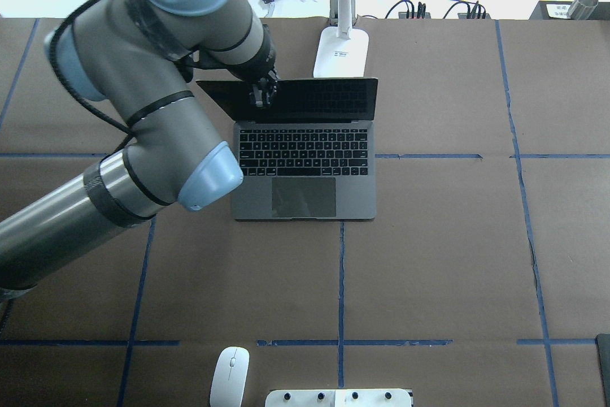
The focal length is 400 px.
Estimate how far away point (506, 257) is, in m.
0.819
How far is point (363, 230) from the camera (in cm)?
83.3
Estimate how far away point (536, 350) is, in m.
0.756
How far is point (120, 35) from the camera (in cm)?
36.9
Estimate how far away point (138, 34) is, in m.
0.372
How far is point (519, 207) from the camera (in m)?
0.857
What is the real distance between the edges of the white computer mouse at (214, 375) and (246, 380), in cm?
5.8
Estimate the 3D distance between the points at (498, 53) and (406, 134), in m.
0.343
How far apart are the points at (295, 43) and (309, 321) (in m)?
0.691
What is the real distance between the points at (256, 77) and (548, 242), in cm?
66.4
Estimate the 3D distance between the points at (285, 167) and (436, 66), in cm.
46.2
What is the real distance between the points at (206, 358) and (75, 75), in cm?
55.2
